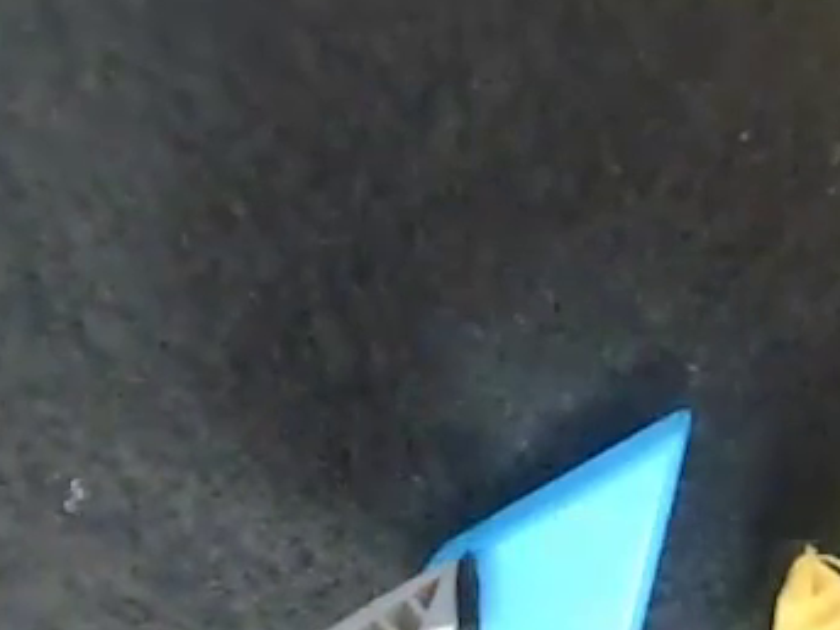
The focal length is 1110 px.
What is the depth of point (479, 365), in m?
0.109
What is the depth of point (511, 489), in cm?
11.5
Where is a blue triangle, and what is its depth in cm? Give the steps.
Pixel: (567, 592)
Endpoints: (433, 556), (649, 607)
Size in the image = √((649 - 433)² + (607 - 556)²) = 222 px
Actual size ≈ 2.3 cm
Depth = focal length × actual size / size in the image = 1110 × 2.3 / 222 = 11.5 cm
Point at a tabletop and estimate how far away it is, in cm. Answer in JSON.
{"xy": [140, 147], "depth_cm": 9.9}
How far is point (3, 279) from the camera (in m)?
0.104
